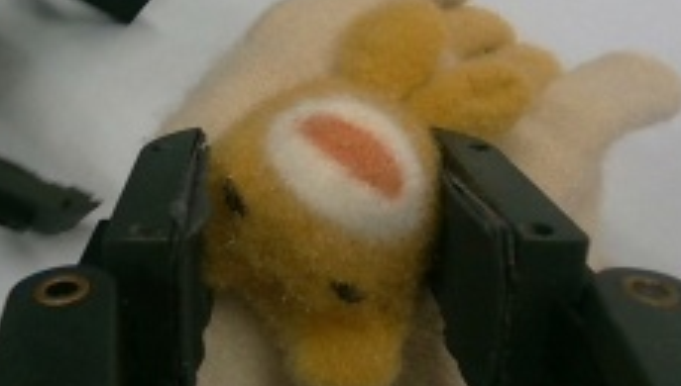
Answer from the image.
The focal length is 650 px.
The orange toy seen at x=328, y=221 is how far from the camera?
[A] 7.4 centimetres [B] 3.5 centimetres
A
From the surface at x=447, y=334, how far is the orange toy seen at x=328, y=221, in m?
0.023 metres
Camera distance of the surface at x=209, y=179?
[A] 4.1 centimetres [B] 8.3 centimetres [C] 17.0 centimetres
B
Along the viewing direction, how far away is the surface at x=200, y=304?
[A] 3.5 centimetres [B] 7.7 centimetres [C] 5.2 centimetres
B
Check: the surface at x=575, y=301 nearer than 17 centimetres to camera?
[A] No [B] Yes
B
